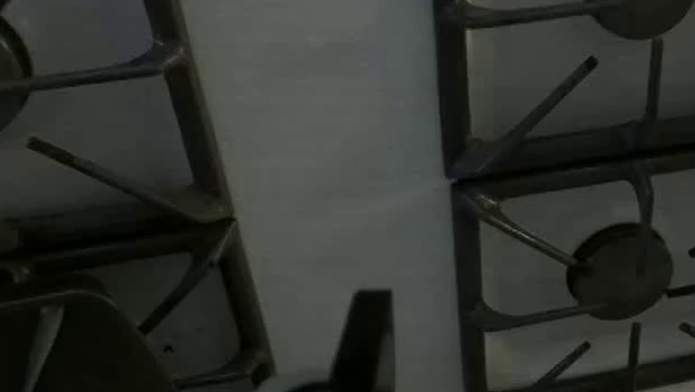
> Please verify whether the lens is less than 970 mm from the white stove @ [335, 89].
yes
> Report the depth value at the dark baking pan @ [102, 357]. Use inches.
Measured from the camera, the dark baking pan @ [102, 357] is 21.1 in away.
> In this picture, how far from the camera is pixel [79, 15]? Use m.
Pixel [79, 15] lies at roughly 0.471 m from the camera.
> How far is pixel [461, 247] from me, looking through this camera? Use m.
Along the camera's viewing axis, pixel [461, 247] is 0.569 m out.
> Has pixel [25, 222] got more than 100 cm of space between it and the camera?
no
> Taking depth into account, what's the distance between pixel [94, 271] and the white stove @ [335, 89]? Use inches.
The Euclidean distance from pixel [94, 271] to the white stove @ [335, 89] measures 7.6 in.
